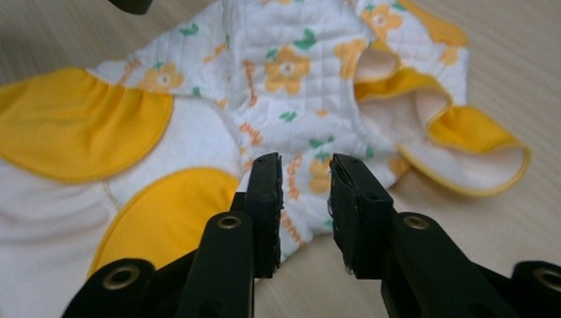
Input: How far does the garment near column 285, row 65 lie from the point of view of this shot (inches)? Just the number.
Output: 7.0
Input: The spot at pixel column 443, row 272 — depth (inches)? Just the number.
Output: 2.1
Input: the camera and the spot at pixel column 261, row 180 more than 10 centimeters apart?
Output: no
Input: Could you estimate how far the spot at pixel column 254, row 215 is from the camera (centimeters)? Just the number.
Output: 7.5
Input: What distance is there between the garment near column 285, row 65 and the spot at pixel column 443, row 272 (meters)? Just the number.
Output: 0.149
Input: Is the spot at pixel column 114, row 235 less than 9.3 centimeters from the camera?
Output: no
